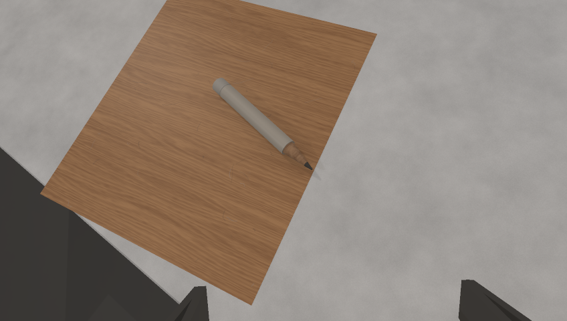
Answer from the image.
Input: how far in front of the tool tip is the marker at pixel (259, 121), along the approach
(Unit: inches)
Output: 12.2 in
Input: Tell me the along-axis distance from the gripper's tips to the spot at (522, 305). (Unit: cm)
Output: 18.8 cm
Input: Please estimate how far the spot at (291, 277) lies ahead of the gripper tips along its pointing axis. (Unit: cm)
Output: 23.0 cm
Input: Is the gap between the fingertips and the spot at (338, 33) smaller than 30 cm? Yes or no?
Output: no
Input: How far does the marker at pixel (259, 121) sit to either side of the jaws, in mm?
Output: left: 41 mm
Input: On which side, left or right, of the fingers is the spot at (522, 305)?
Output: right
